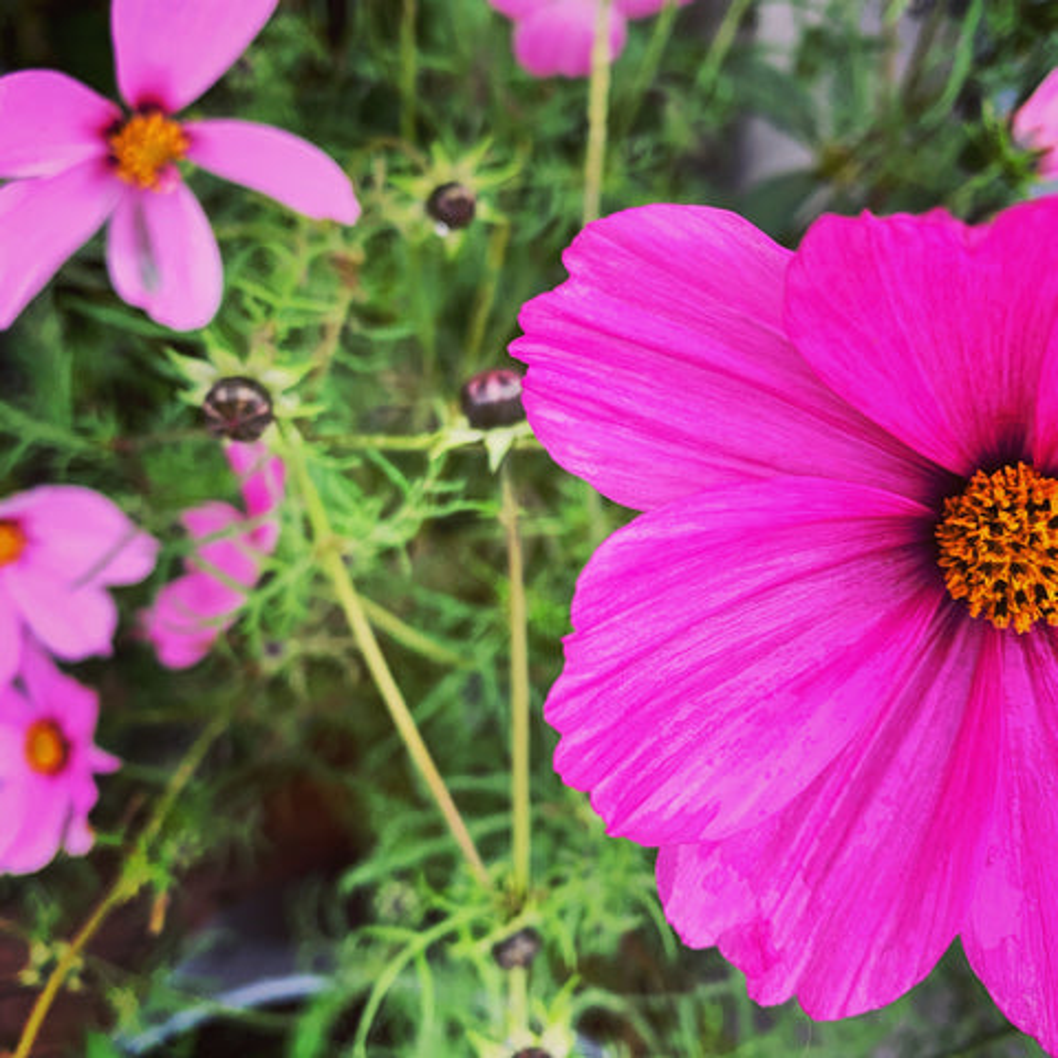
### Compute the depth difference, the pink cosmos flower located at (219, 563) minus the green plant stem located at (375, 651). Report lengths in mm. No need to be exact.
approximately 74 mm

### Is the spot at pixel (845, 179) further back in the scene than the spot at pixel (1010, 787)?
yes

### Guess how far the flower center disc located at (146, 148) is from the lens. Report lengths in mm. No need to be exact.
approximately 272 mm

### Are the camera and the spot at pixel (818, 613) less than 610 mm apart?
yes

### Tell me the distance from the viewpoint to the spot at pixel (126, 230). Report lengths in mm. No need to be exact.
approximately 271 mm

### The flower center disc located at (146, 148) from the green plant stem located at (375, 651), distance in mm? No need to be exact.
approximately 89 mm

